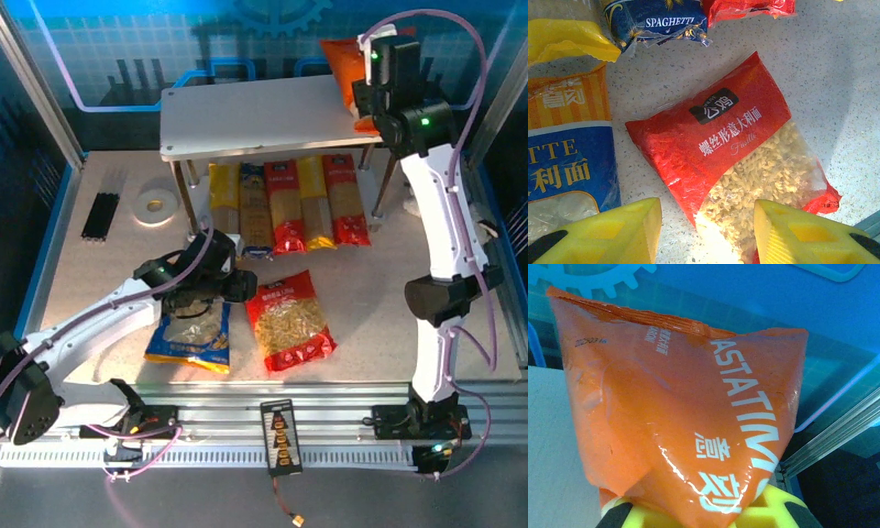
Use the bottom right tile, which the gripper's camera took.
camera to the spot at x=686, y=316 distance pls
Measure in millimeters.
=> From where the picture was taken, the spot at x=686, y=316 is about 333 millimeters away.
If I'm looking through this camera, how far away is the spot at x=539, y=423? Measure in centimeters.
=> From the lens, the spot at x=539, y=423 is about 17.5 centimeters away.
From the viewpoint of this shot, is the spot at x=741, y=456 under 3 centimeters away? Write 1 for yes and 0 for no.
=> 0
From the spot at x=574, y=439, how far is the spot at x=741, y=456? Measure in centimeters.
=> The spot at x=574, y=439 and the spot at x=741, y=456 are 16.3 centimeters apart.
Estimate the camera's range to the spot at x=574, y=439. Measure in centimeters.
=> The range from the camera to the spot at x=574, y=439 is 17.4 centimeters.
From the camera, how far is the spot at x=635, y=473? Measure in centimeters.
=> The spot at x=635, y=473 appears at a camera distance of 6.5 centimeters.
